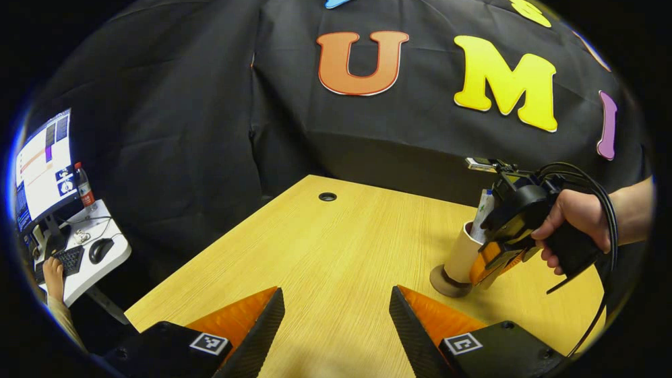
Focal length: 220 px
Find the distance between pixel column 276, row 356 and the camera. No need to be exact. Tell me briefly.
=> About 7 in from the camera.
How much distance separates the camera from pixel column 429, row 63? No need to be exact. Tell me briefly.
=> Somewhere near 19 in.
How far is pixel column 526, row 193 from me, looking through this camera? No need to be exact. Tell me briefly.
=> Maybe 6 in.
how far away is pixel column 242, row 110 from pixel column 422, row 58
No need to be exact. Tell me briefly.
=> Close to 23 in.
Pixel column 284, row 157 is how far from pixel column 422, row 91? No need to be exact. Tell me briefly.
=> About 20 in.
